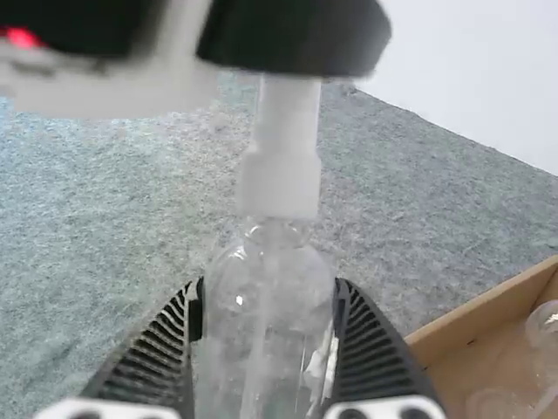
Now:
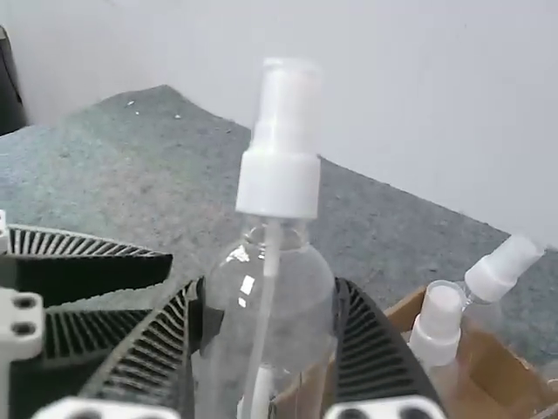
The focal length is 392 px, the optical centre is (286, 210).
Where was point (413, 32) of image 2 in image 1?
out of view
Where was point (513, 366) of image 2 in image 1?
out of view
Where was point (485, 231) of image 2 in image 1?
out of view
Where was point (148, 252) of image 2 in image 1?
moved
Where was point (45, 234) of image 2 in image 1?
moved
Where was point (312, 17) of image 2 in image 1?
out of view
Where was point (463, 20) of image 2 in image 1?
out of view
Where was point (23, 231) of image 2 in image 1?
moved
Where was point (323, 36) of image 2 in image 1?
out of view
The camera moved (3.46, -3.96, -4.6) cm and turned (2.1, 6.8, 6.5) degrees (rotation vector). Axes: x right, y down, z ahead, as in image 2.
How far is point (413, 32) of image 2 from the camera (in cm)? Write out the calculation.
In image 1: out of view, so can't triangulate
Estimated depth ≈ 40.1 cm
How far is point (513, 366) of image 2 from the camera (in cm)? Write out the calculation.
In image 1: out of view, so can't triangulate
Estimated depth ≈ 28.7 cm
